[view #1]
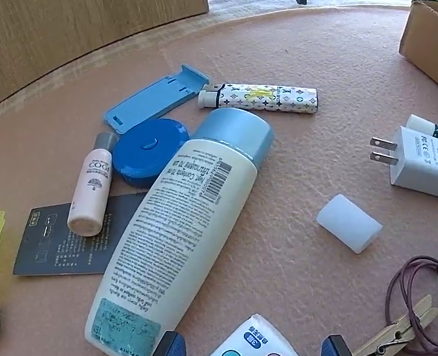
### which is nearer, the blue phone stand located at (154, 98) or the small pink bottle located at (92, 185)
small pink bottle

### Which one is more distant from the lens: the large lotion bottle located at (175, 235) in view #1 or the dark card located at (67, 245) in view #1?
dark card

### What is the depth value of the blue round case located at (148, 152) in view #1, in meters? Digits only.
0.188

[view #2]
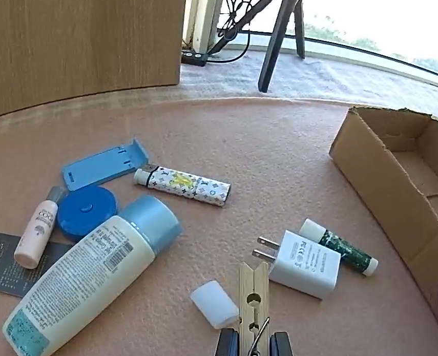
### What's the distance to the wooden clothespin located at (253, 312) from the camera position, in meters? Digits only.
0.115

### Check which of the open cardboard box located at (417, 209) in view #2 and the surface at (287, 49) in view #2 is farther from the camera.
surface at (287, 49) in view #2

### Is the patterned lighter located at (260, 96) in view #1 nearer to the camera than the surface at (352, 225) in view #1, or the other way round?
surface at (352, 225) in view #1

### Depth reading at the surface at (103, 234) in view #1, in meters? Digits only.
0.173

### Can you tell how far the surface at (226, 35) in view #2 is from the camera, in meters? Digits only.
0.471

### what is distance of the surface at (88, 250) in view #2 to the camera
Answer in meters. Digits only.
0.189

